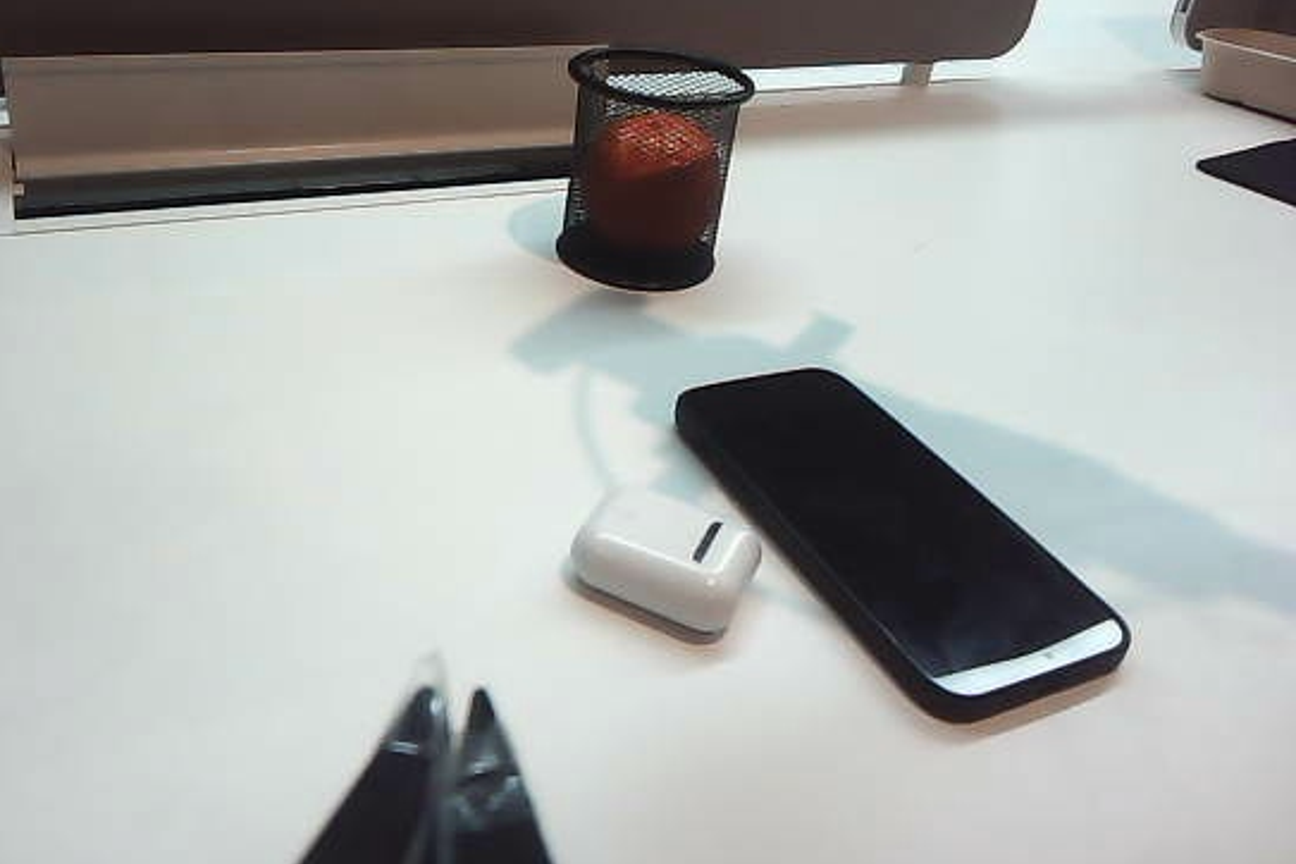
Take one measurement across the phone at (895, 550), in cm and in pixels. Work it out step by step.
Physical span ≈ 16.1 cm
Edges: (712, 387), (1054, 691)
Span in the image = √((1054 − 712)² + (691 − 387)²) = 458 px
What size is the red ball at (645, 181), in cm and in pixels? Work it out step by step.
Physical span ≈ 6.9 cm
Edges: (581, 181), (721, 181)
Span in the image = 721 − 581 = 140 px
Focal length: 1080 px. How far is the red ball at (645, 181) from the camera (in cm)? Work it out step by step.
Distance = focal length × physical span ÷ span in the image = 1080 × 6.9 ÷ 140 = 53.2 cm
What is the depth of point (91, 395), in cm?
41.3
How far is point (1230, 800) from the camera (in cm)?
28.9
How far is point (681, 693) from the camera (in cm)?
30.7
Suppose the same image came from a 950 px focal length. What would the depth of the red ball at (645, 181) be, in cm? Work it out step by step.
Distance = focal length × physical span ÷ span in the image = 950 × 6.9 ÷ 140 = 46.8 cm
